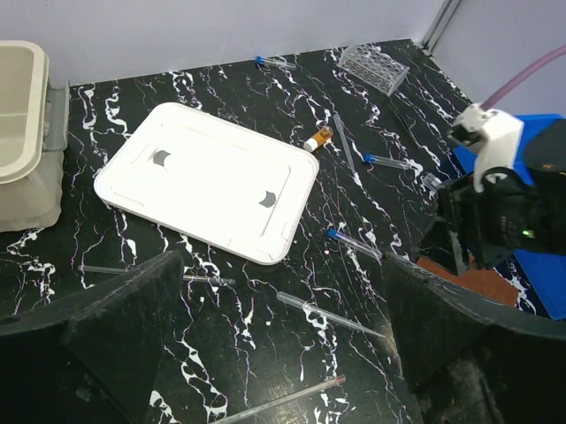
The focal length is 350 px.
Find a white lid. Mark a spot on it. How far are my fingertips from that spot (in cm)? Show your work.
Where the fingertips would meet: pixel (279, 260), depth ~ 14.9 cm
White lid: pixel (205, 177), depth ~ 53.7 cm
Forward = object depth - fingertip depth = 53.7 - 14.9 = 38.8 cm
Right of the fingertips ~ -12.0 cm
Down from the fingertips ~ -7.9 cm
Distance = sqrt(forward**2 + right**2 + down**2) = sqrt(38.8**2 + (-12.0)**2 + (-7.9)**2) = 41.4 cm
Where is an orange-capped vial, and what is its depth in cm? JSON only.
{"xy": [325, 132], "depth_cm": 62.6}
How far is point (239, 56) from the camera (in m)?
0.694
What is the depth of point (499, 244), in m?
0.325
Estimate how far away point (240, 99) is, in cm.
64.8
